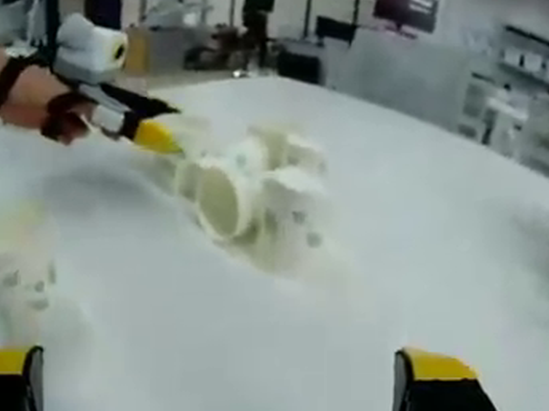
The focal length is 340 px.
- distance from camera to the broad white counter seen at (x=454, y=279): 32.4 centimeters
- z offset the point at (x=142, y=317) from the point at (x=265, y=395): 3.6 centimeters
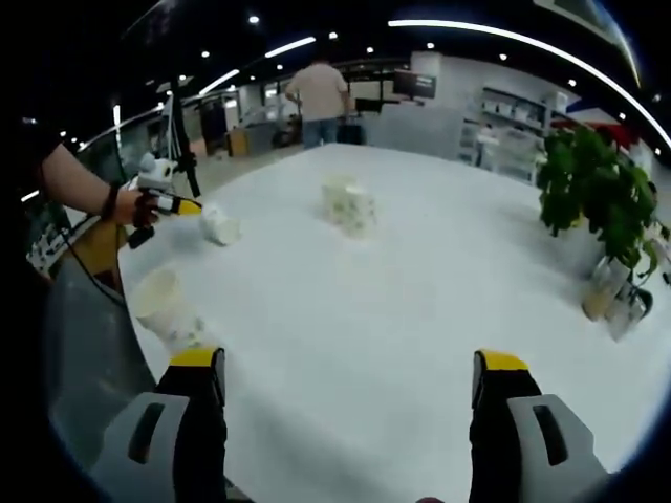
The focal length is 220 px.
- distance from camera to the person seen at (x=320, y=100): 181.0 centimeters
- z offset the point at (x=518, y=139) from the point at (x=338, y=434): 118.7 centimeters
